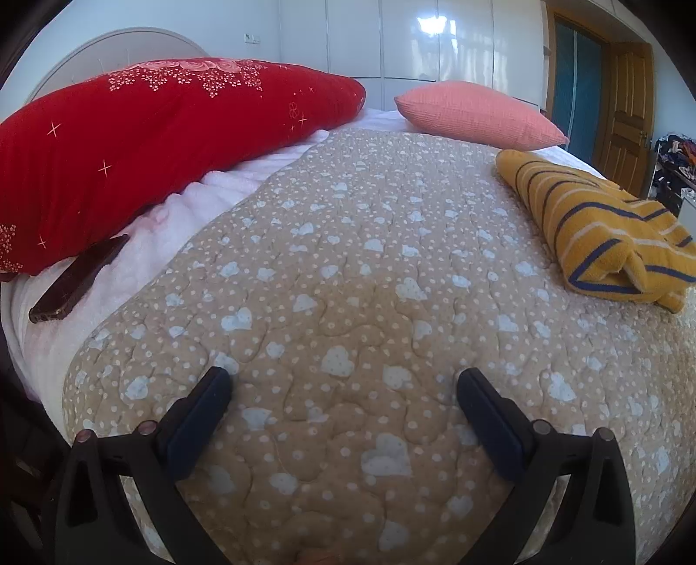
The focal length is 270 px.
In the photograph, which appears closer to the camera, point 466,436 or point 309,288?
point 466,436

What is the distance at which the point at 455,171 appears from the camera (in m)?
0.32

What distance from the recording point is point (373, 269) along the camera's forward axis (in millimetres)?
161

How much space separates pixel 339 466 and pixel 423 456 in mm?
30

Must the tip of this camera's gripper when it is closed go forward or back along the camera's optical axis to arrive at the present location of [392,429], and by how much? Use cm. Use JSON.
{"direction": "back", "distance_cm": 4.2}

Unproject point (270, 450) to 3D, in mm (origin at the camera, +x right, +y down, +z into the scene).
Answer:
(-27, 57, 82)

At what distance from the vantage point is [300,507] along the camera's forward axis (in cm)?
6.7

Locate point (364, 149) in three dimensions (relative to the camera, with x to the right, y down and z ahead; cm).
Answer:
(3.1, -22.6, 38.1)

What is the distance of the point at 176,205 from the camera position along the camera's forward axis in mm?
275

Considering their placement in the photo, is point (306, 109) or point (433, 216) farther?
point (306, 109)

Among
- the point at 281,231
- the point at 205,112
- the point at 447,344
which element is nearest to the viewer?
the point at 447,344

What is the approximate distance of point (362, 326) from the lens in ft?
0.42

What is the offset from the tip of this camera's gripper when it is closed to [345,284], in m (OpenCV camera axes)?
(0.000, -0.039, 0.019)

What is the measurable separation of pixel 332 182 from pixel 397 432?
0.829ft

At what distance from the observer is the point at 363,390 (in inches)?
4.01

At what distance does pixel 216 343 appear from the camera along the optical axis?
117mm

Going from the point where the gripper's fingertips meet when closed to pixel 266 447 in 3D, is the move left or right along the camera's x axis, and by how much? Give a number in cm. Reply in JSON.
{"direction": "left", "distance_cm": 2.8}

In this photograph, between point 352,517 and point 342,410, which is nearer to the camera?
point 352,517

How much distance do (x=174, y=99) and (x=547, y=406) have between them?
1.463ft

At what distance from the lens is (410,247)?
0.586 feet

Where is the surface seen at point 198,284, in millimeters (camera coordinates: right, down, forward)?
(-93, -5, 151)

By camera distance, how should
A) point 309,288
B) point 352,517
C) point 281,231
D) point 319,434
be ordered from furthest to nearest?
point 281,231, point 309,288, point 319,434, point 352,517

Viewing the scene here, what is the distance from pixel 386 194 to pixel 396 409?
0.22 metres

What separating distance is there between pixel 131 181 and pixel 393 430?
0.37 metres

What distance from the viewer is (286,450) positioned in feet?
0.27

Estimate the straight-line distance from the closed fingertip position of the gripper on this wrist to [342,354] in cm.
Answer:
1.7

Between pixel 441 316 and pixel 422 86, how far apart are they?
598 millimetres
